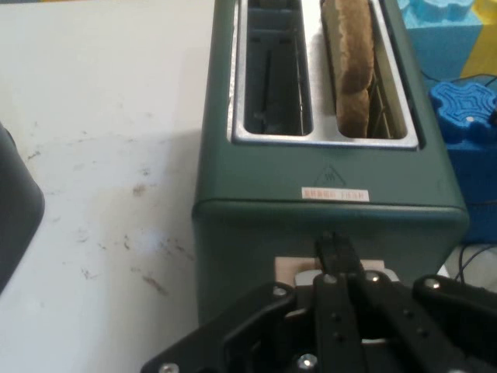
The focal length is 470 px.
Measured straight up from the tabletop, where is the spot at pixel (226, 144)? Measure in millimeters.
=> 156 millimeters
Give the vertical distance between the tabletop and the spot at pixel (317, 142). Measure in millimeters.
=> 157 millimeters
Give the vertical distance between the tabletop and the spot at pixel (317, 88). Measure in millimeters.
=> 156 millimeters
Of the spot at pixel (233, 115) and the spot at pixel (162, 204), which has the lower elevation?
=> the spot at pixel (162, 204)
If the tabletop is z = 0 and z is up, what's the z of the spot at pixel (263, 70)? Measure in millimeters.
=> 99 millimeters
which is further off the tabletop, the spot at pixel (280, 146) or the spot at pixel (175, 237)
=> the spot at pixel (280, 146)
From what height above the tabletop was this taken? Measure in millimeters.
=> 319 millimeters
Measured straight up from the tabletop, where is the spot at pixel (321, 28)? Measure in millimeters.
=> 156 millimeters
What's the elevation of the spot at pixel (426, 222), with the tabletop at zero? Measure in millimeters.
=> 150 millimeters
